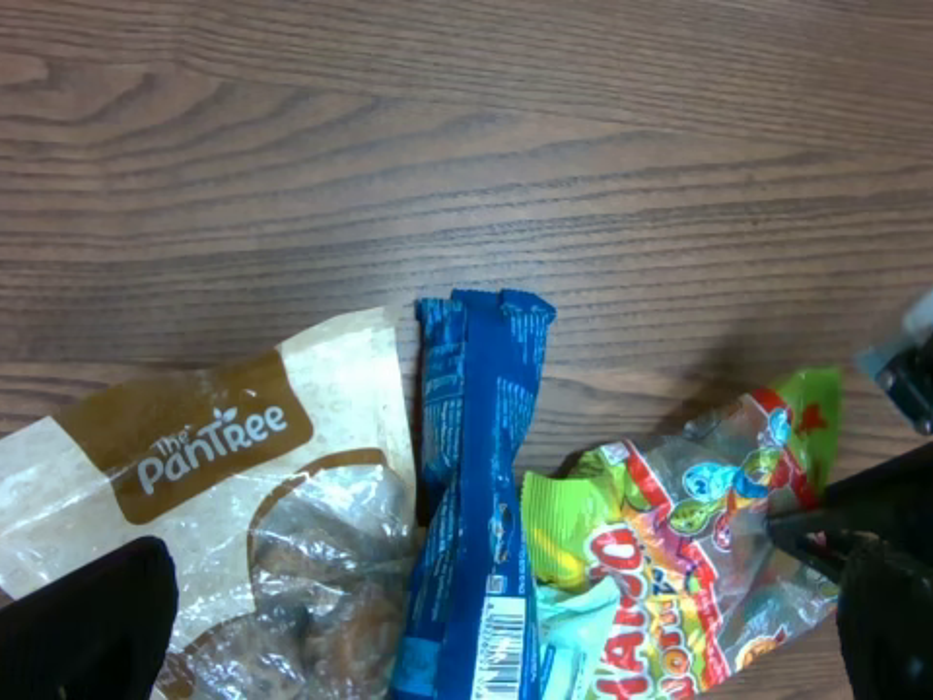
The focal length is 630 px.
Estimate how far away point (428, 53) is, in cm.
29.1
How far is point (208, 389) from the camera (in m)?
0.227
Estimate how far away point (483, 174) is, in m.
0.294
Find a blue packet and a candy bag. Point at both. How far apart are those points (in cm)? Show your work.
Blue packet: pixel (471, 630), depth ≈ 21.3 cm
Candy bag: pixel (648, 522), depth ≈ 26.4 cm
Gap in the image plane ≈ 7.5 cm
Depth gap = 26.4 - 21.3 = 5.1 cm
Distance = √(gap in the image plane² + depth gap²) = √(7.5² + 5.1²) = 9.1 cm
